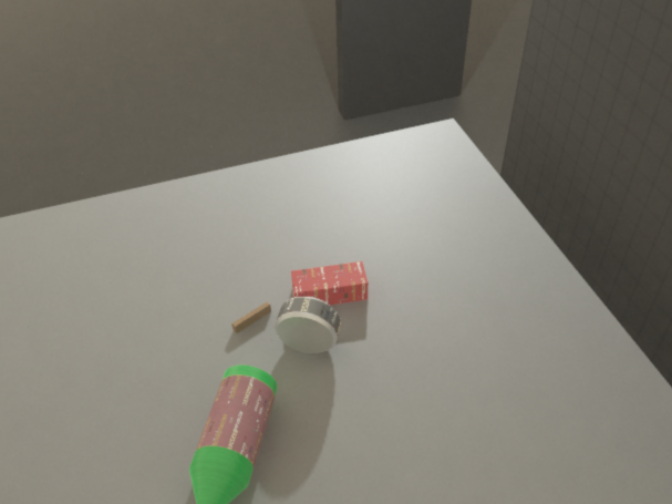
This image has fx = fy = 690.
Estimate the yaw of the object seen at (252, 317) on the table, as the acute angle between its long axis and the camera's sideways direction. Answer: 40°
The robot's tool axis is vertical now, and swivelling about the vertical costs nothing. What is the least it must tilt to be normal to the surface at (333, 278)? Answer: 0°
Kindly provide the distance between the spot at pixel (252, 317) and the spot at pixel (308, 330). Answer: 0.109 m
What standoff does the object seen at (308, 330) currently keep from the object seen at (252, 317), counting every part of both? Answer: 0.045 m
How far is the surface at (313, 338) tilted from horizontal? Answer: 90°
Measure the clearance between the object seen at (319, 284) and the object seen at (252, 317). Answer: 0.036 m
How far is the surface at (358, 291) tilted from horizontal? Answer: 90°
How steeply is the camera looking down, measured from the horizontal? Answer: 45°
